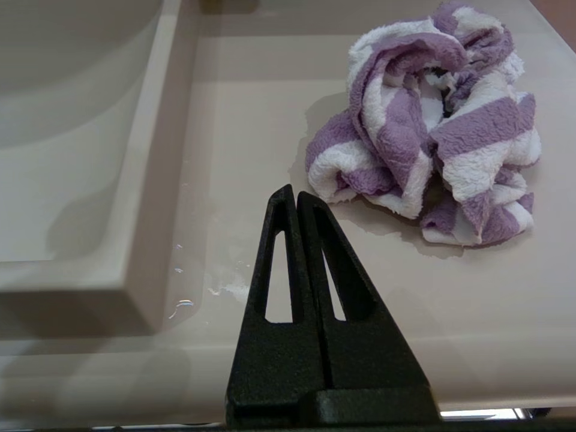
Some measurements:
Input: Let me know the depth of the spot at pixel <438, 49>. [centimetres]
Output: 22.7 cm
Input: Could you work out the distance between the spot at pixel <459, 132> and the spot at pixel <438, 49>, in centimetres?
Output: 5.1 cm
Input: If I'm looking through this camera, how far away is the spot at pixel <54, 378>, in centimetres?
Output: 19.8 cm
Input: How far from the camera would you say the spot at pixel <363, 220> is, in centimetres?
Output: 25.8 cm
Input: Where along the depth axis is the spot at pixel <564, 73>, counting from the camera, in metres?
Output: 0.344 m
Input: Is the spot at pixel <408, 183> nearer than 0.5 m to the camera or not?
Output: yes
